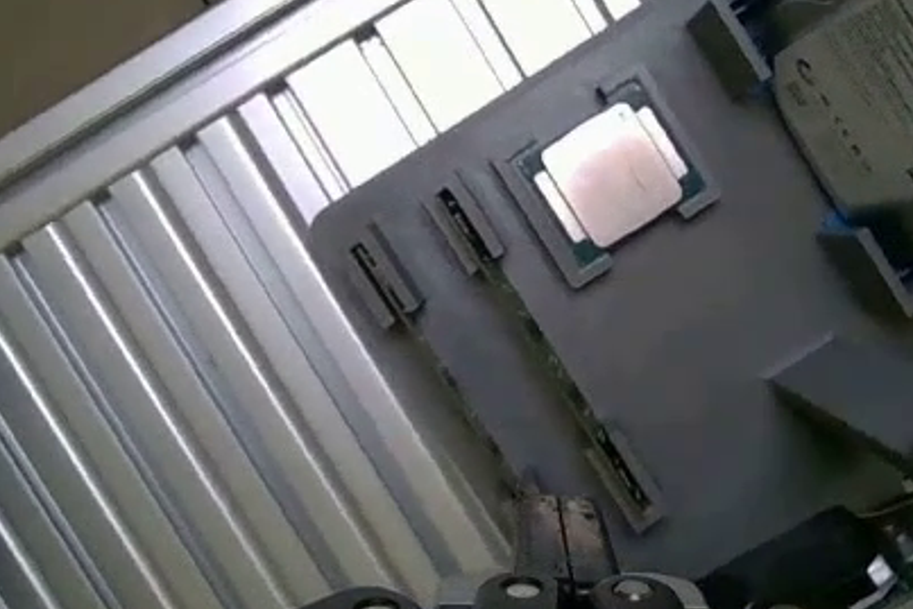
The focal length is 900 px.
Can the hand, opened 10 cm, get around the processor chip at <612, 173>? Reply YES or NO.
YES
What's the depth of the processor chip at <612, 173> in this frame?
I'd estimate 32.0 cm.
